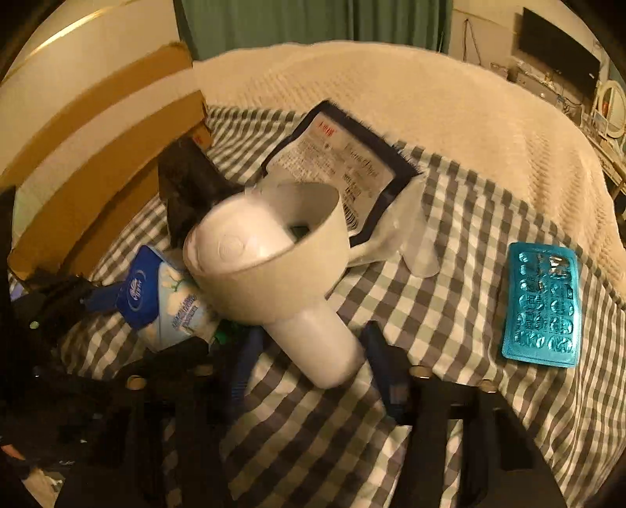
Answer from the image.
how much deeper in the frame is point <428, 108> than point <466, 181>
Give it in cm.
4.4 cm.
Along the viewing direction, how far away is point <318, 189> (cm)?
13.0 cm.
Point <444, 287> nearer to the lens than point <279, 237>? True or false?
False.
distance from camera to point <254, 242> (cm)?
9.1 cm.
Let me know whether point <403, 165> is farther from the camera than 20 cm. True or false?
False.
Roughly how far is point <403, 165> from point <279, 237> in the actual scene (cm)?
7.8 cm.
